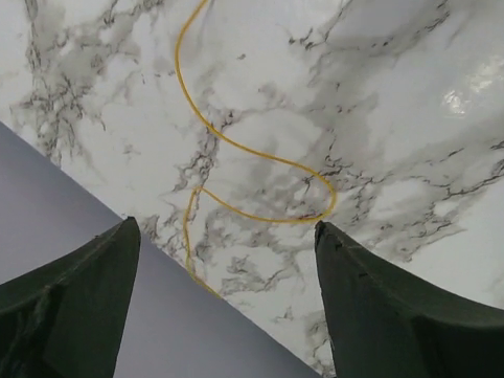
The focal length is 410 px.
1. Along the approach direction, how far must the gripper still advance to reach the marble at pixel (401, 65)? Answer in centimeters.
approx. 9.5 centimeters
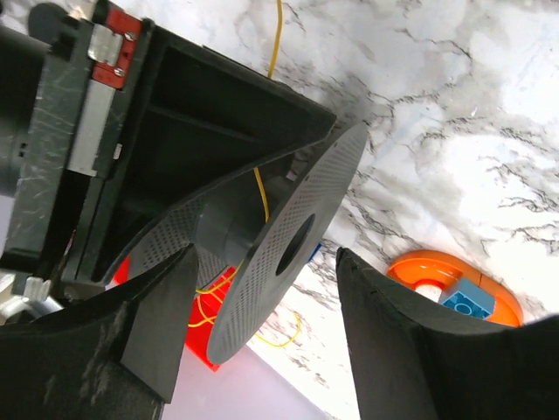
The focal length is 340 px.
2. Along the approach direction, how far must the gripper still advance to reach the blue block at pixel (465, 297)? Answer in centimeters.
approx. 4.6 centimeters
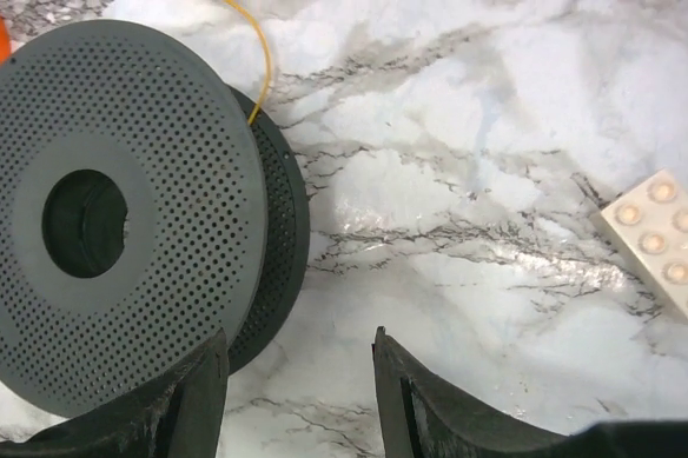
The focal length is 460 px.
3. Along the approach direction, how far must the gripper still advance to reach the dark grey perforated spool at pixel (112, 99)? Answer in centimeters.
approx. 13.4 centimeters
